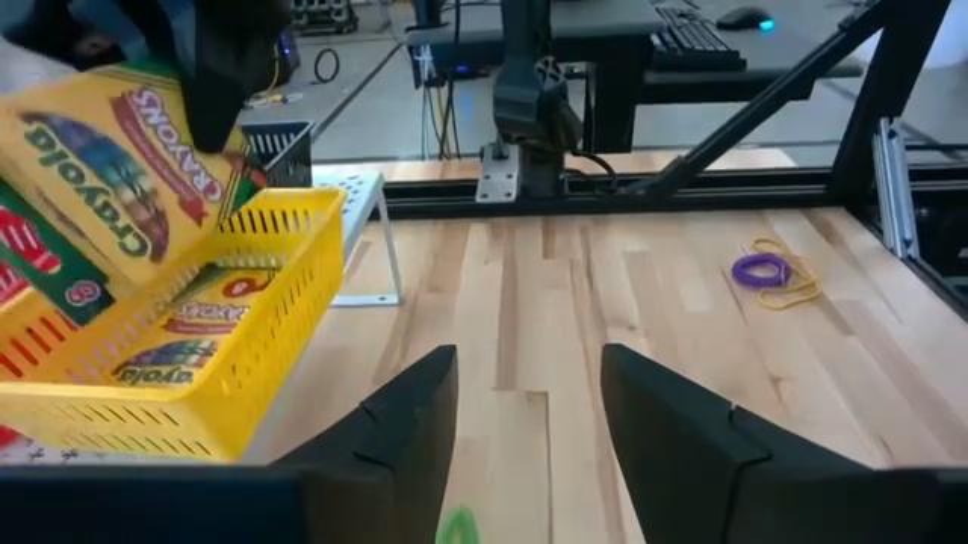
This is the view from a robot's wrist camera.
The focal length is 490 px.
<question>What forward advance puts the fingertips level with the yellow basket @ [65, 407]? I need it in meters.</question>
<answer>around 0.049 m</answer>
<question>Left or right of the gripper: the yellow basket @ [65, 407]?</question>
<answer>left</answer>
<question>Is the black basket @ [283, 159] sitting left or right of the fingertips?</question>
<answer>left</answer>
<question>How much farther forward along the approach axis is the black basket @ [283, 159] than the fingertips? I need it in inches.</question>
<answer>around 10.1 in</answer>
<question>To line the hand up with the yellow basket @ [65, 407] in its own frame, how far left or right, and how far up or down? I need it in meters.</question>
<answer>0.160 m left / 0.047 m down</answer>
